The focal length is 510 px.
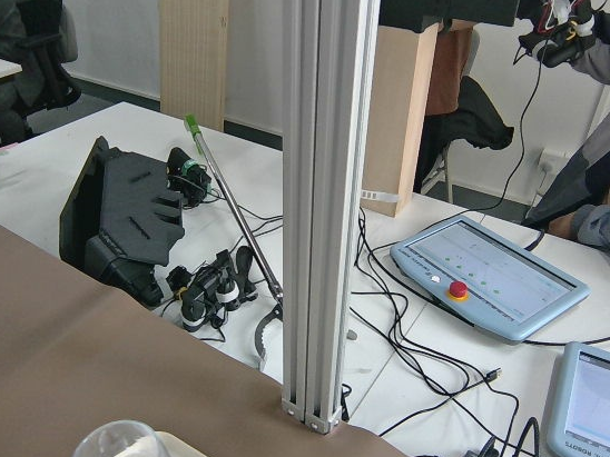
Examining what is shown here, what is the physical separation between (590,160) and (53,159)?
1.38 meters

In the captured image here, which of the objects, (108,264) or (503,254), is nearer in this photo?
(108,264)

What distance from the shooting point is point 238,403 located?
2.063 feet

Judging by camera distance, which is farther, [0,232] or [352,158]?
[0,232]

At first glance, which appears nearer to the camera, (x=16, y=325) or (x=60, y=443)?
(x=60, y=443)

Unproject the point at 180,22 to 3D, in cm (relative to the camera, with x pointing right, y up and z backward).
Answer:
(-63.0, 104.5, -259.2)

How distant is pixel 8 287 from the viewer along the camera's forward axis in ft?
2.60

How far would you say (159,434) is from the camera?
23.11 inches

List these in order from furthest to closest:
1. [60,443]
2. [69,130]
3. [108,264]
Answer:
1. [69,130]
2. [108,264]
3. [60,443]

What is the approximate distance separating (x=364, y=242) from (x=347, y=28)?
0.75m

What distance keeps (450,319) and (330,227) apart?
1.754 ft

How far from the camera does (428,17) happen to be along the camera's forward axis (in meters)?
0.93

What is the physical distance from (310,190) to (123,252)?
52.1cm

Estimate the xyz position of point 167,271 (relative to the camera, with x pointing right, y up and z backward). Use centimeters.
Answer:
(-26.2, -8.3, -97.5)

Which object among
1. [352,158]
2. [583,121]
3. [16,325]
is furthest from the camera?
[583,121]

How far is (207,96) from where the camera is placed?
8.986 feet

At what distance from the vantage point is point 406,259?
981 millimetres

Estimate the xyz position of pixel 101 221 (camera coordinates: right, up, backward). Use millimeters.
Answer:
(-341, 11, -856)

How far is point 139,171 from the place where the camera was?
972 mm

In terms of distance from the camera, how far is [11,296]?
777mm

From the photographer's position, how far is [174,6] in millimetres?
2564

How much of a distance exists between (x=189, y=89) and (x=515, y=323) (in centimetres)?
232.2
